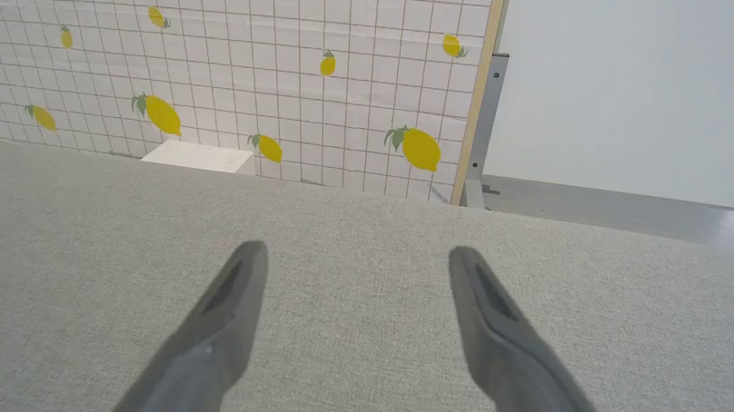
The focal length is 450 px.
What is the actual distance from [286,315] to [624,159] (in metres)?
1.042

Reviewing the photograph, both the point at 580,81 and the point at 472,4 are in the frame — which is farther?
the point at 580,81

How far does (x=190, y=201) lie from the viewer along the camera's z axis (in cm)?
41.8

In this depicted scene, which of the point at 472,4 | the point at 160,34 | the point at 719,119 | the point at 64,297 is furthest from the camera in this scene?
the point at 719,119

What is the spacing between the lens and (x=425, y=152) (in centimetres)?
95.5

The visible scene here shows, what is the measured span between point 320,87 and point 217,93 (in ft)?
0.767

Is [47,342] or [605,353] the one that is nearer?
[47,342]

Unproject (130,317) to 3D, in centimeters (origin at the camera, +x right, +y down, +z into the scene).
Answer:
(-15.6, 7.4, 28.6)

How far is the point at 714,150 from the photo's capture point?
104.0cm

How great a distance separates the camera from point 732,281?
0.396m

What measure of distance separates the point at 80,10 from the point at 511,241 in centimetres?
100.0

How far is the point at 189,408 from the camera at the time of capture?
66 millimetres

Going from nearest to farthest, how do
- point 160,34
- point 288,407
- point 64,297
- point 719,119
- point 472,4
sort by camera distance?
point 288,407, point 64,297, point 472,4, point 160,34, point 719,119

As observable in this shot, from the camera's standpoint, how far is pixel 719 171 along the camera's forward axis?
1062 millimetres

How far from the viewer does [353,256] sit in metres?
0.365

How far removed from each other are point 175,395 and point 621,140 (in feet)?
3.894

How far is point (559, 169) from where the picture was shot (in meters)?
1.122

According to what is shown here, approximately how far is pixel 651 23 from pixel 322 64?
672 mm

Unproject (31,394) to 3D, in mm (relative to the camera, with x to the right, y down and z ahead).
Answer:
(-188, 106, 235)

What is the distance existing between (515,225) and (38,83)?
3.761 ft

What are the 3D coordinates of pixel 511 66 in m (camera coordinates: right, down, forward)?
(0.323, -0.310, 1.016)

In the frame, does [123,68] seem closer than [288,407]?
No

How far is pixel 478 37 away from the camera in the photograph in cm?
82.4
